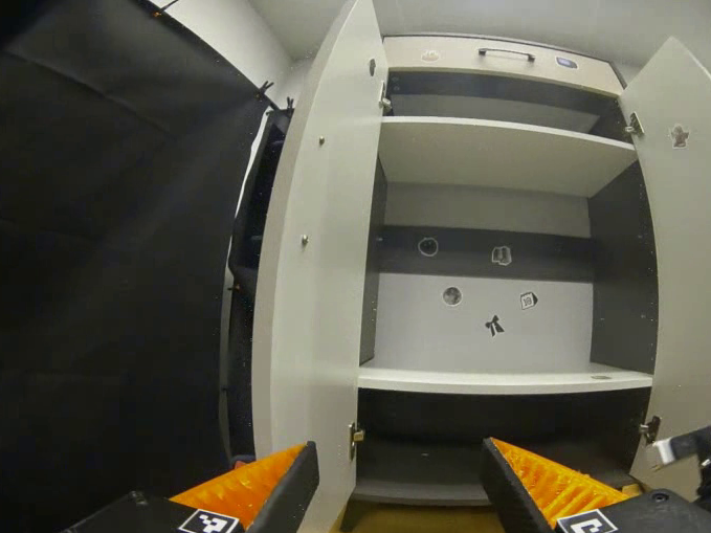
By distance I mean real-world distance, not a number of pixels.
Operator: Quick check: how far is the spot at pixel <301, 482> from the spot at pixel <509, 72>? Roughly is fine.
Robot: Just about 0.76 m.
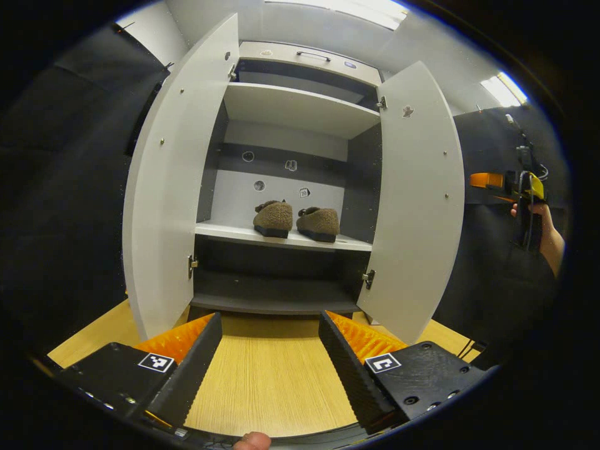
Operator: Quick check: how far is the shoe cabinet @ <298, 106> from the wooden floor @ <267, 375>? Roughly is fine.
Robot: Just about 0.80 m.
